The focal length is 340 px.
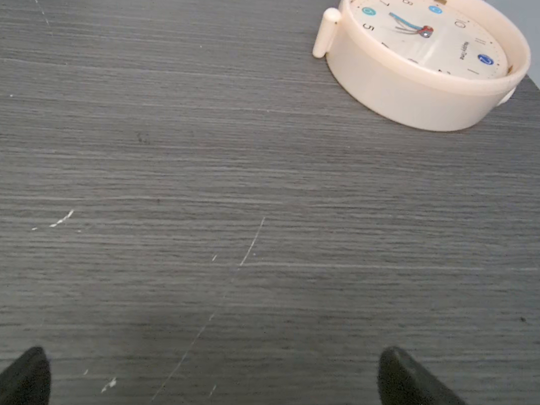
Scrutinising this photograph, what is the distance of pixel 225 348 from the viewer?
14.2cm

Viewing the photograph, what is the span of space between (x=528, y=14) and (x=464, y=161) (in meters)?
0.25

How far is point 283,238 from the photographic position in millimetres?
172

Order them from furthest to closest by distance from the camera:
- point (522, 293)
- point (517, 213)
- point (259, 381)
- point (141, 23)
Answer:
point (141, 23)
point (517, 213)
point (522, 293)
point (259, 381)

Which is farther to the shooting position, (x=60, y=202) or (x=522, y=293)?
(x=522, y=293)

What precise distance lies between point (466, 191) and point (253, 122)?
13.1cm

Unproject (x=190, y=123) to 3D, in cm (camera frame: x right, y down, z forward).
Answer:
(-4.9, -4.5, 19.7)

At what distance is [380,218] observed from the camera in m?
0.19

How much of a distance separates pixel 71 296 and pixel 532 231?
9.43 inches

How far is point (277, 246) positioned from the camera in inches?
6.67

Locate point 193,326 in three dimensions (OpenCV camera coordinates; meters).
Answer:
(-0.033, 0.048, 0.142)

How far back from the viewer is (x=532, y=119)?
0.27 meters

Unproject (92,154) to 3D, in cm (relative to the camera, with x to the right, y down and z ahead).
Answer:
(-9.8, -2.5, 17.1)

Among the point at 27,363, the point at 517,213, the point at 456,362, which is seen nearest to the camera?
the point at 27,363

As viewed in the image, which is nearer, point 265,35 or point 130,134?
point 130,134

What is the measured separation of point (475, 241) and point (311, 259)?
0.307 ft

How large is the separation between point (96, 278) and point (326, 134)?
151 millimetres

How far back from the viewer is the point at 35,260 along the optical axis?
0.14m

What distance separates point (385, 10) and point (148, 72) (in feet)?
0.59

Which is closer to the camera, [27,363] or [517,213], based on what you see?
[27,363]

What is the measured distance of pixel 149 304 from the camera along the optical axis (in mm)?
142

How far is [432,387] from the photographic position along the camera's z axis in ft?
0.28

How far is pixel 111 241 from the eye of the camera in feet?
0.49
